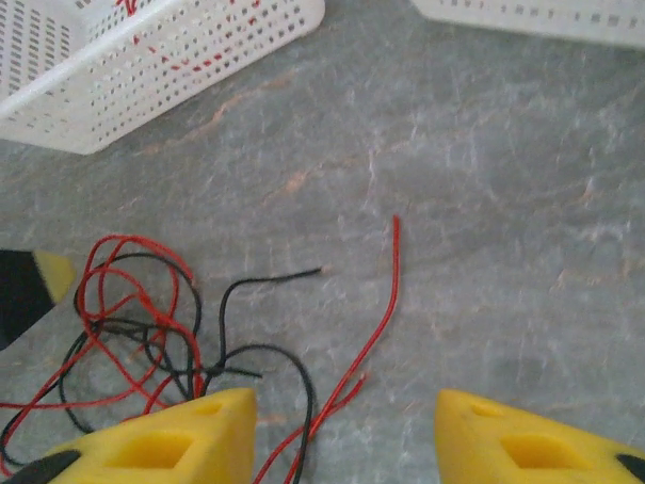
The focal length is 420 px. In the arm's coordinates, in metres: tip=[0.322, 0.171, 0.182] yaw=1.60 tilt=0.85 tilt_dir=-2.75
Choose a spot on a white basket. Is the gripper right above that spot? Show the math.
White basket: pixel (89, 69)
Going straight down, the gripper lands at: (454, 398)
Gap right in the picture ≈ -0.216 m
Gap up in the picture ≈ 0.217 m
Picture right, in the arm's axes = (cos(yaw), sin(yaw)) = (cos(1.60), sin(1.60)) = (-0.029, 1.000)
Picture up, in the arm's axes = (-sin(yaw), cos(yaw)) = (-1.000, -0.029)
Move = gap right × picture right + gap up × picture up = -0.216 × (-0.029, 1.000) + 0.217 × (-1.000, -0.029) = (-0.211, -0.222) m
New position = tip + move = (0.322, 0.171) + (-0.211, -0.222) = (0.111, -0.051) m
Distance to move = √((-0.211)² + (-0.222)²) = 0.306 m
Lined up (within 0.02 m)? 0.306 ≥ 0.02, so no
